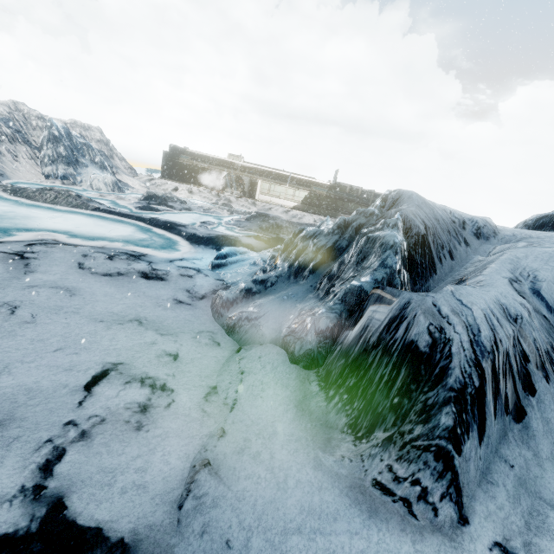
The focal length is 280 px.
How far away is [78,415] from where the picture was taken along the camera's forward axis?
4.64 meters

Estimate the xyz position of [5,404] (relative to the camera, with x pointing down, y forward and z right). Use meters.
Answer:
(2.13, 4.62, -4.53)

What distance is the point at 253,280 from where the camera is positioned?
29.7 ft

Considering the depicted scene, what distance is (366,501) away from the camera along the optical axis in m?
3.64

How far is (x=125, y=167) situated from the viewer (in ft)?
115

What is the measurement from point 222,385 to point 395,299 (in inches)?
158

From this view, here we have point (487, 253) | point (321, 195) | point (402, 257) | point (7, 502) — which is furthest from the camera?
point (321, 195)

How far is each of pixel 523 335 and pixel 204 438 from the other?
558cm

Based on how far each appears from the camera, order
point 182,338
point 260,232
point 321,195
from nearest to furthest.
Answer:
point 182,338, point 260,232, point 321,195

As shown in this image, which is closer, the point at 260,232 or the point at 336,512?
the point at 336,512

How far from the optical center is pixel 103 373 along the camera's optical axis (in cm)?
566

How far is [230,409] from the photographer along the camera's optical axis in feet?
18.1

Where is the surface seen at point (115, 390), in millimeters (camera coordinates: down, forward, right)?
(2167, 5273, -3073)

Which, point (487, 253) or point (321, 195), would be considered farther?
point (321, 195)

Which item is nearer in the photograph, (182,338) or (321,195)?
(182,338)

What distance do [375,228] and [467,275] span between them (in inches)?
107

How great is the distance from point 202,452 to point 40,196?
68.9ft

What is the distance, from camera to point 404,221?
26.5 feet

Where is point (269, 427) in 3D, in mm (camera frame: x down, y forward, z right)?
(2762, 5094, -135)

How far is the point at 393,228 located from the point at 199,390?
19.8 feet

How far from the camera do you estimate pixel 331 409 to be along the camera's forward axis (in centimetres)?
509

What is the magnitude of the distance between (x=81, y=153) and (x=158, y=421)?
33613 mm

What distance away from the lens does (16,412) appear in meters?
4.50
